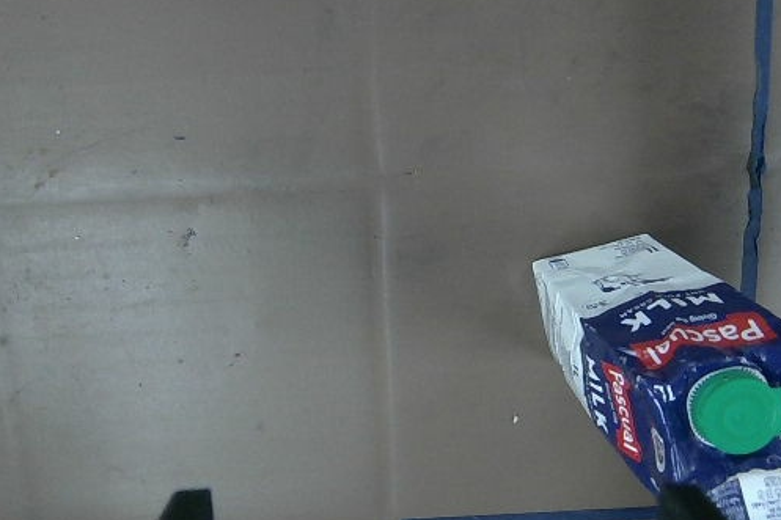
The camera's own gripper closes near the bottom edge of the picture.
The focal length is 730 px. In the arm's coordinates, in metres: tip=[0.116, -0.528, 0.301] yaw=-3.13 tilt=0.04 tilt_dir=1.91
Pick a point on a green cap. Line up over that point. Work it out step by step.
Green cap: at (739, 413)
Where the gripper would land: (391, 262)
Error right in the image ≈ 0.126 m
Error up in the image ≈ -0.028 m
Image right, in the arm's axes = (cos(yaw), sin(yaw)) = (cos(-3.13), sin(-3.13)) = (-1.000, -0.012)
Image up, in the arm's axes = (-sin(yaw), cos(yaw)) = (0.012, -1.000)
Move = error right × image right + error up × image up = 0.126 × (-1.000, -0.012) + (-0.028) × (0.012, -1.000) = (-0.126, 0.026) m
Target = tip + move = (0.116, -0.528) + (-0.126, 0.026) = (-0.010, -0.502) m
Length of the move = √((-0.126)² + 0.026²) = 0.129 m
Lined up already (within 0.02 m)? 0.129 ≥ 0.02, so no
